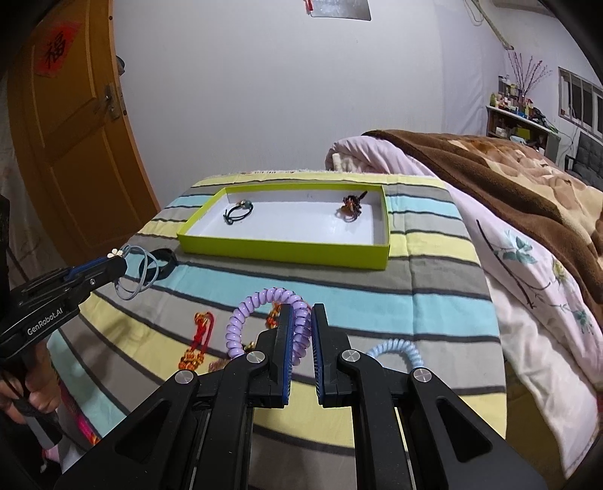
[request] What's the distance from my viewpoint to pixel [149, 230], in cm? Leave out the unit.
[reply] 39.2
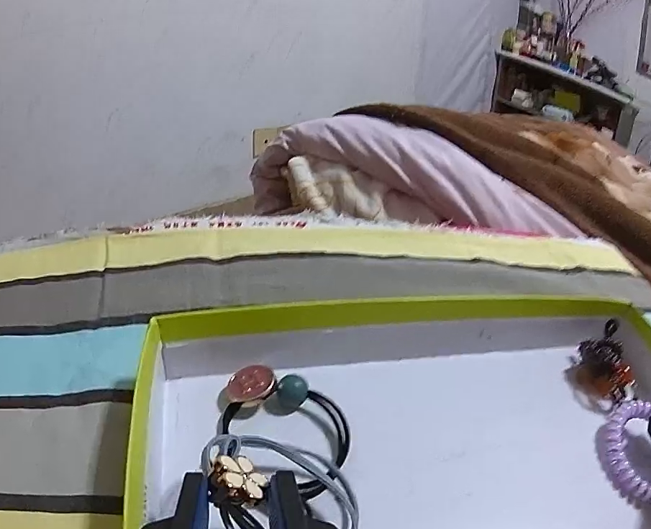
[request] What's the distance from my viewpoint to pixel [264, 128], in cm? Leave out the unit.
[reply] 131.6
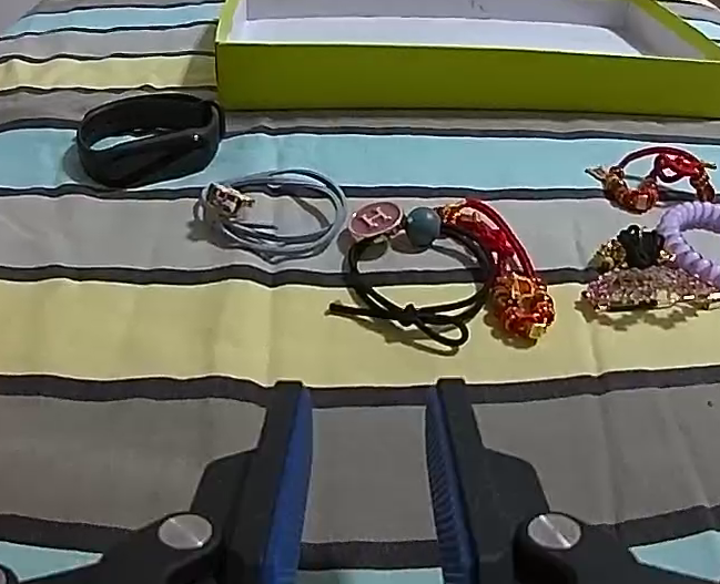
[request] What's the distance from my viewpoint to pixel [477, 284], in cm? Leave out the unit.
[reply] 22.4
